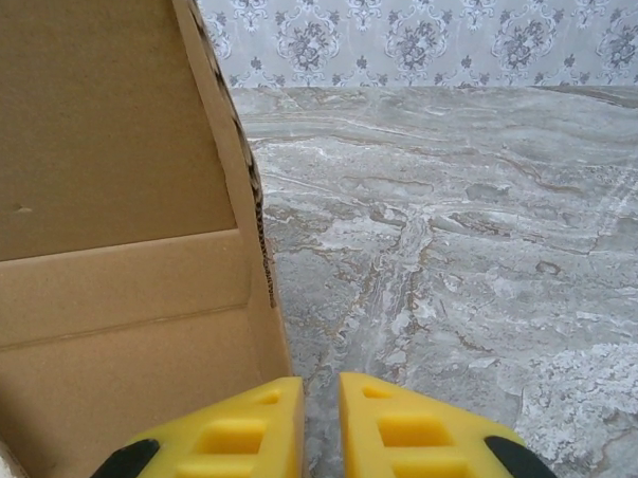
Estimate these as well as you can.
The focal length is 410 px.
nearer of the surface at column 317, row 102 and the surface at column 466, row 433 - the surface at column 466, row 433
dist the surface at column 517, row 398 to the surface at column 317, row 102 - 0.32 metres
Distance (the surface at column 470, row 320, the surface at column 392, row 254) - 0.06 metres
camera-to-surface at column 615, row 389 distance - 0.20 metres
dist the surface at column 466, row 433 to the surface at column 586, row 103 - 0.46 metres
